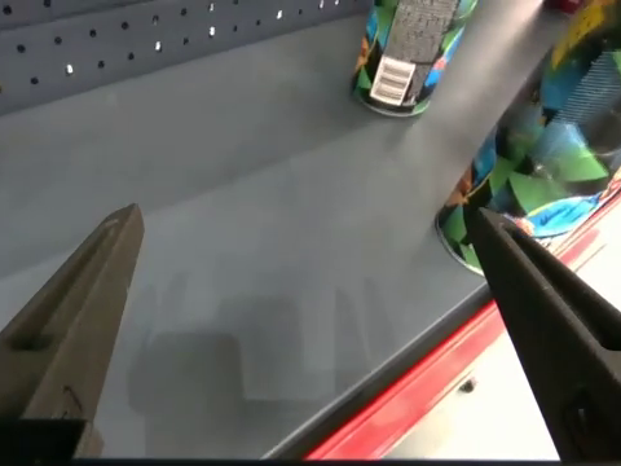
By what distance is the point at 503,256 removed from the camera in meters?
0.113

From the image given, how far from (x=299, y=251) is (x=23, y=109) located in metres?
0.235

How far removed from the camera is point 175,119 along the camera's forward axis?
12.10 inches

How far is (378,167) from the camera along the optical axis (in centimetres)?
30.6

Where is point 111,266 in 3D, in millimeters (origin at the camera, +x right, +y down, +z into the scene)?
(-48, 8, 99)

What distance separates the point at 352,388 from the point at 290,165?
15.5 cm

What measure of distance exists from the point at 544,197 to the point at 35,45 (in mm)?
329

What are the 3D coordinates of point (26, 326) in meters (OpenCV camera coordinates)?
(-0.055, 0.018, 0.077)

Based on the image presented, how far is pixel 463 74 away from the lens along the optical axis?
1.332 feet

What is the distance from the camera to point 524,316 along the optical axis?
0.339 ft

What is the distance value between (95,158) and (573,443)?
284 millimetres

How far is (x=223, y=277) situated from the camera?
230mm

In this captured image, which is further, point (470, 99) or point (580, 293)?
point (470, 99)

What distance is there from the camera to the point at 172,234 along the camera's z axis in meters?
0.243

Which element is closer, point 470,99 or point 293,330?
point 293,330

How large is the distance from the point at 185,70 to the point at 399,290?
0.252m

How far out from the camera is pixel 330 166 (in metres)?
0.300

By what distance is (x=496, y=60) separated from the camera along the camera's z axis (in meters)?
0.433

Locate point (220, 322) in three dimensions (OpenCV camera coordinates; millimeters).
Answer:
(-46, 46, 214)

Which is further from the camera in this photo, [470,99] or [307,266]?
[470,99]

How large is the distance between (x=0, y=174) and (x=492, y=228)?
0.921 feet

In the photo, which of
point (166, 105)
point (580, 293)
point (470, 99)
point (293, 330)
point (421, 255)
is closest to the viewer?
point (580, 293)

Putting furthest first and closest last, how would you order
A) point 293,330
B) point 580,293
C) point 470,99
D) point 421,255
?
1. point 470,99
2. point 421,255
3. point 293,330
4. point 580,293
